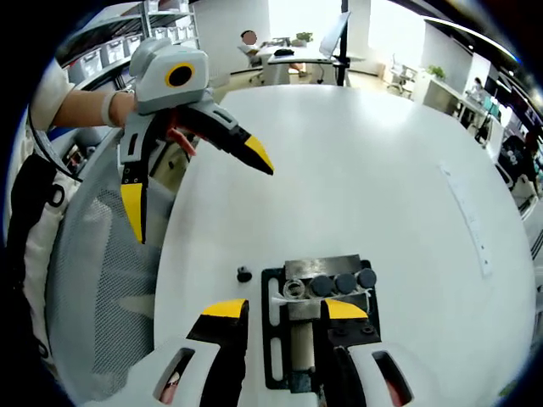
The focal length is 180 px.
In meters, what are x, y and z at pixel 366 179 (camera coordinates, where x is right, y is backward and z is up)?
(0.146, -0.274, 0.061)

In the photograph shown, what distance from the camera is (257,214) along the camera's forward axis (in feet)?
0.821

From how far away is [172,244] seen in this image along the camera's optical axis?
0.770ft

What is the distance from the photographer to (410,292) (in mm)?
174

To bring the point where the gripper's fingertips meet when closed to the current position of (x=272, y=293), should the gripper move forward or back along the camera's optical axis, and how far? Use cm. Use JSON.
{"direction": "forward", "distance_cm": 6.8}

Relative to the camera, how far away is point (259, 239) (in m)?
0.231

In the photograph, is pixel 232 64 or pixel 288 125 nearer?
pixel 288 125

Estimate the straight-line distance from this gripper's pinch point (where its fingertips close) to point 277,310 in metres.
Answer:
0.074

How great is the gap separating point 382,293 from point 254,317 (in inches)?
6.09

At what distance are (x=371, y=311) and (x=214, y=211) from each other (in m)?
0.254

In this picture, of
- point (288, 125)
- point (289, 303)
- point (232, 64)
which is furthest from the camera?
point (232, 64)

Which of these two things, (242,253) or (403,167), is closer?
(242,253)

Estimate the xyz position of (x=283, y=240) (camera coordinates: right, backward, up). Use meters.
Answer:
(0.006, -0.228, -0.032)

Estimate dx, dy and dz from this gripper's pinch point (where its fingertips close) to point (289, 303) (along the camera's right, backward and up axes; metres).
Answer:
(0.006, -0.027, -0.019)

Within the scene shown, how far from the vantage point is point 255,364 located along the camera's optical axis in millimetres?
150

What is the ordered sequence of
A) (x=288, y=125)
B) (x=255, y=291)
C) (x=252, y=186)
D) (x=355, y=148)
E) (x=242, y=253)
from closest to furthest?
(x=255, y=291) < (x=242, y=253) < (x=252, y=186) < (x=355, y=148) < (x=288, y=125)

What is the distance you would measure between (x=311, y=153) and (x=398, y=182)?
16.8cm

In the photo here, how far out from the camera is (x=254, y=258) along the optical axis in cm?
21.8

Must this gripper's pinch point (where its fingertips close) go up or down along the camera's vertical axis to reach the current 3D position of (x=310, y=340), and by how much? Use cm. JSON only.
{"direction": "down", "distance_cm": 6.4}

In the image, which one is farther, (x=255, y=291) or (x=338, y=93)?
(x=338, y=93)

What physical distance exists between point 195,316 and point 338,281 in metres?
0.175

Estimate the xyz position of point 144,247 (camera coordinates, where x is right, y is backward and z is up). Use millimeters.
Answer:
(-220, -231, -52)

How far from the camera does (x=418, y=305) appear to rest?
0.161 metres

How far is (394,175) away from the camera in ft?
0.907

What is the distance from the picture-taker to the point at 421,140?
34.8cm

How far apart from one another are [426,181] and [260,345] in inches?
15.59

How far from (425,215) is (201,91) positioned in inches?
14.28
